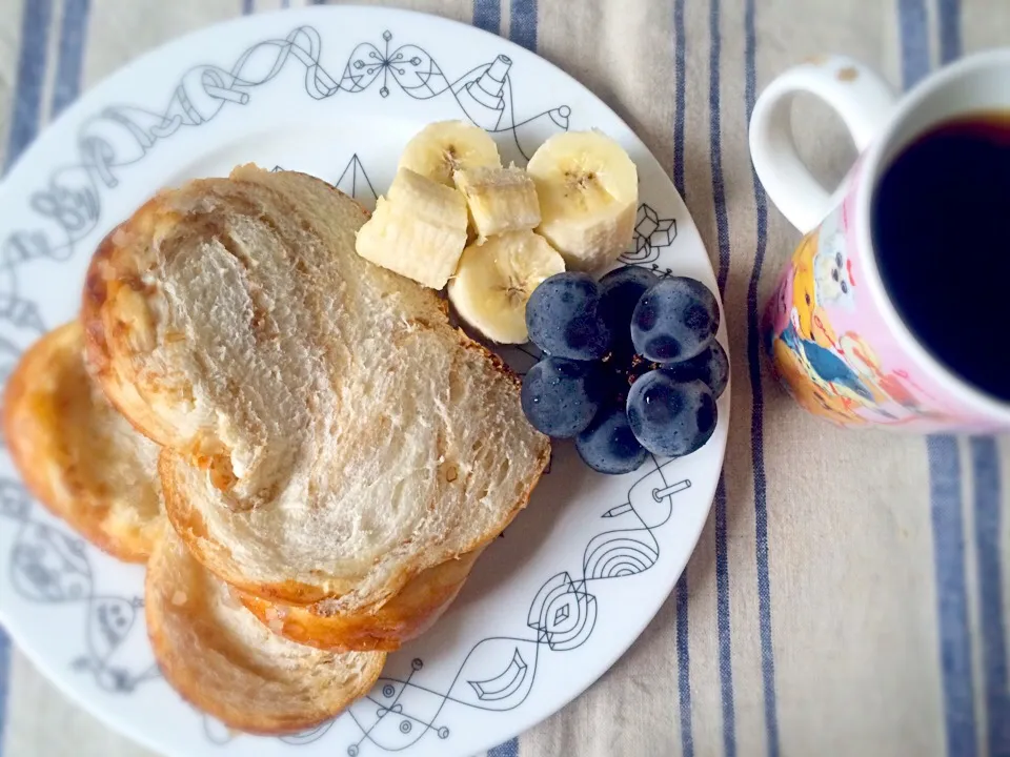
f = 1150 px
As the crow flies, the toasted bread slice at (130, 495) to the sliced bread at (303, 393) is 7.2 cm.
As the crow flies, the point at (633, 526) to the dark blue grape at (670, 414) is 5.3 cm.
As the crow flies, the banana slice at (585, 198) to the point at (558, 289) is 3.6 cm.
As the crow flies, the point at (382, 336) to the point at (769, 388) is 12.5 cm.
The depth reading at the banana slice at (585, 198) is 33.2 cm.
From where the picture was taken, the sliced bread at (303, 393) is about 32.5 cm away.
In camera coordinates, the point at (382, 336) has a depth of 33.0 cm.
